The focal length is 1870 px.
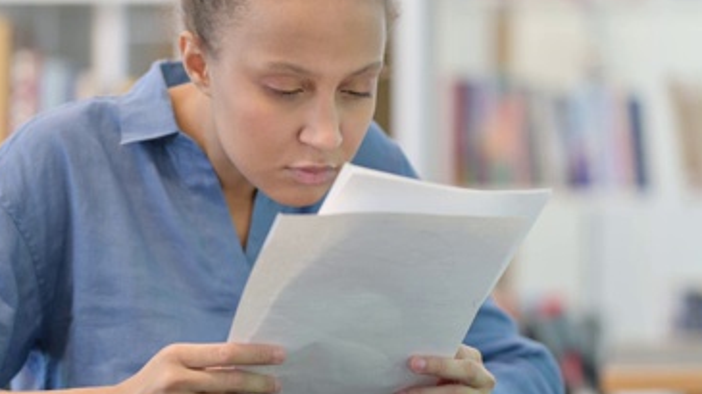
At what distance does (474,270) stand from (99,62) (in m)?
2.92

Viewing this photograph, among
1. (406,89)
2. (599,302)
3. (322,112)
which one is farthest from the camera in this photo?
(599,302)

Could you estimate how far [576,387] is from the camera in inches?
170

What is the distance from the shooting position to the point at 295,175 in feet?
5.25

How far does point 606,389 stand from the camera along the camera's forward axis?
9.55ft

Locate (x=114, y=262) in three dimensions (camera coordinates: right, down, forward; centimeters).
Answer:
(-22, 6, 171)

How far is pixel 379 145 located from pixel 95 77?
2415mm

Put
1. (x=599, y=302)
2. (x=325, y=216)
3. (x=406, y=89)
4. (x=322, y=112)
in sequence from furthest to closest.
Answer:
(x=599, y=302) > (x=406, y=89) > (x=322, y=112) > (x=325, y=216)

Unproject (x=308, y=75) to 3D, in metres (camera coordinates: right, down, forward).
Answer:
(-0.03, -0.10, 1.54)

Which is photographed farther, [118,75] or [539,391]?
[118,75]

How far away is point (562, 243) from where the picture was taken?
16.4ft

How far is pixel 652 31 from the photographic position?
16.4 ft

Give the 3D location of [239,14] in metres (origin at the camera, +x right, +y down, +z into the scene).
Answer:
(-0.09, -0.16, 1.59)

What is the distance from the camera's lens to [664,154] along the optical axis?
505cm

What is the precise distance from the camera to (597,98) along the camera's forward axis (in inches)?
165

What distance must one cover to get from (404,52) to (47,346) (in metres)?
2.37

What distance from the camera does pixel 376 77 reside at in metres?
1.60

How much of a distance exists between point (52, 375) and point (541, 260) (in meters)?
3.32

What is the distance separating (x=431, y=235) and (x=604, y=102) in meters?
2.90

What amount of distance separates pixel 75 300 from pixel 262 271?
1.47 ft

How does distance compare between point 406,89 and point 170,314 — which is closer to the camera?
point 170,314

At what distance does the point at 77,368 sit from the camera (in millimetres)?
1730

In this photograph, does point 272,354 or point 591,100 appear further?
point 591,100
